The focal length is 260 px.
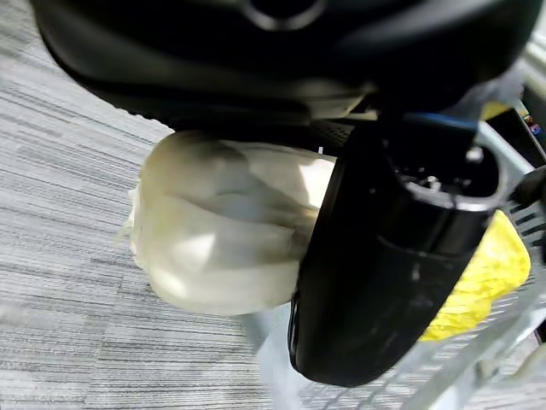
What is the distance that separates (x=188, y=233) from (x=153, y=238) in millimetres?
15

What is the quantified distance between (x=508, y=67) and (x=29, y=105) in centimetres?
99.7

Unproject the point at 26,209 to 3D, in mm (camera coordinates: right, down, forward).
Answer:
(-581, -14, 576)

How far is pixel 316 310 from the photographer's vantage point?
6.6 centimetres

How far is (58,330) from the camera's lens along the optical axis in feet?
1.688

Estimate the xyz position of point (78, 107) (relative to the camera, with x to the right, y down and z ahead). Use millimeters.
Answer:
(-602, -316, 750)

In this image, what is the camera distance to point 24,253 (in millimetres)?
541

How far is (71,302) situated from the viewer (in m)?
0.545

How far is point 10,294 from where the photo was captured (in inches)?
19.74

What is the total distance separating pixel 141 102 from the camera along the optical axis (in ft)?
0.186

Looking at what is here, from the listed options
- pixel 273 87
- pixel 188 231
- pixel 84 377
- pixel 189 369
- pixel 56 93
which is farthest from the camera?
pixel 56 93

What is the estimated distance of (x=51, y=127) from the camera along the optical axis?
685 millimetres

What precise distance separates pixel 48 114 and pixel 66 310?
533 millimetres

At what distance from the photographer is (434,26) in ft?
0.130

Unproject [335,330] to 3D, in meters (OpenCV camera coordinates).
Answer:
(0.012, 0.028, 0.063)

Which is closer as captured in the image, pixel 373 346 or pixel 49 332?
pixel 373 346

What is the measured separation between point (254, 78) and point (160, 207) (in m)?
0.053

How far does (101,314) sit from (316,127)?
67.6 centimetres

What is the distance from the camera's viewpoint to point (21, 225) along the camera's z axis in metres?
0.559

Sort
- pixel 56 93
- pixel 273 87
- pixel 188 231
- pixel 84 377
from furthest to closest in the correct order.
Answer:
pixel 56 93
pixel 84 377
pixel 188 231
pixel 273 87

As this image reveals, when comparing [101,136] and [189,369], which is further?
[101,136]

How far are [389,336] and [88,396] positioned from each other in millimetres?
672

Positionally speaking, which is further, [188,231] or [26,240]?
[26,240]
